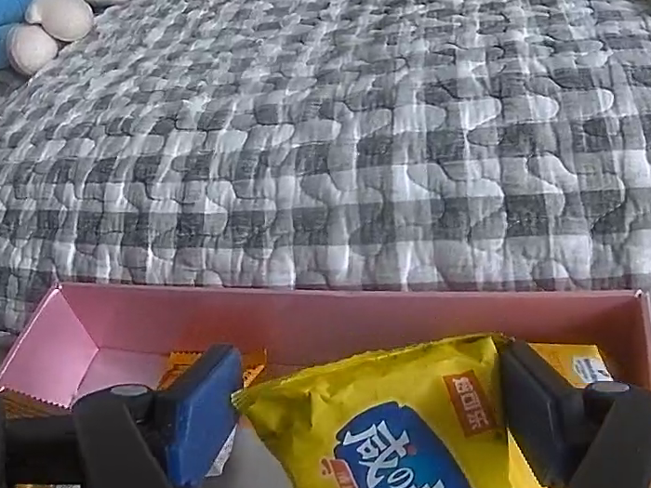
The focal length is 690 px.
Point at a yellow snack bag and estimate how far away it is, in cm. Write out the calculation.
Pixel: (392, 443)
Opposite edges: (282, 466), (507, 439)
Size in pixels = √((507 − 282)² + (466 − 439)²) = 227 px
True size ≈ 4.1 cm
Distance = focal length × true size / size in pixels = 690 × 4.1 / 227 = 12.5 cm
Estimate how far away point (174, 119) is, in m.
0.368
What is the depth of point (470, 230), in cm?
27.8
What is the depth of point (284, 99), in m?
0.359
